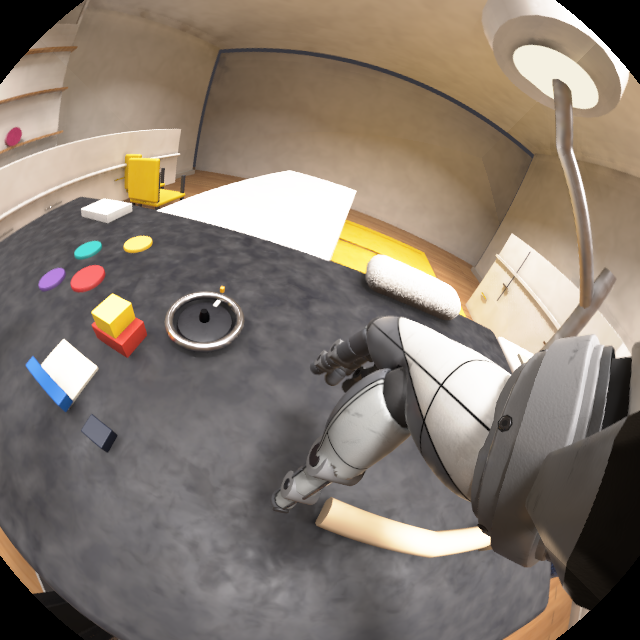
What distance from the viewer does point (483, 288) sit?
251.4 cm

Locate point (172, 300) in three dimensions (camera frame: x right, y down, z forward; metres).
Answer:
(-0.300, -0.040, 0.422)

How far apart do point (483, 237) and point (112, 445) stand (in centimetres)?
608.5

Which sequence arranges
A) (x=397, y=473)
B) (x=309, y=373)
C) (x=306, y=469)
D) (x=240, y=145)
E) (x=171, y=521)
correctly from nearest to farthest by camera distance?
1. (x=306, y=469)
2. (x=171, y=521)
3. (x=397, y=473)
4. (x=309, y=373)
5. (x=240, y=145)

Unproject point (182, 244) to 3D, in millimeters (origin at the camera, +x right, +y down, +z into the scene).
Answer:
(-389, -214, 578)

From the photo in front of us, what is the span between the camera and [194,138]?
354.7cm

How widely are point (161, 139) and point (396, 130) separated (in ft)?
13.237

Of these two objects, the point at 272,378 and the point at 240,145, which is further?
the point at 240,145

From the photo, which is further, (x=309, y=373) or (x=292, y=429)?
(x=309, y=373)

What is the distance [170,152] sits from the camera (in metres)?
1.942

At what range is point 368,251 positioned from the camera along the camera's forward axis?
295.1cm

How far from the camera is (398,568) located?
7.22 inches

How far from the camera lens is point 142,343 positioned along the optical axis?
0.331 m

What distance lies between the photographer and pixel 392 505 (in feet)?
0.852

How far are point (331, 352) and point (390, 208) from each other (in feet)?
16.847

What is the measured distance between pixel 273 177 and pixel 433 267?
291.6 cm

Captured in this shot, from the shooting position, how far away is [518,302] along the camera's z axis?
1.836 meters

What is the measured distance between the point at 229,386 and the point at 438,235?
543.8cm

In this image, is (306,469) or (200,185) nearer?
(306,469)

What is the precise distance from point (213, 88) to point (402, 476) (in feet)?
21.774

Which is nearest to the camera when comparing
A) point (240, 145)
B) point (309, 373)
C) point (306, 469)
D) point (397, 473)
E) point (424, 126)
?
point (306, 469)

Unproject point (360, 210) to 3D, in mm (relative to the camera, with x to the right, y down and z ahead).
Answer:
(858, -2319, 4662)

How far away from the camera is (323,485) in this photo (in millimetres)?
99
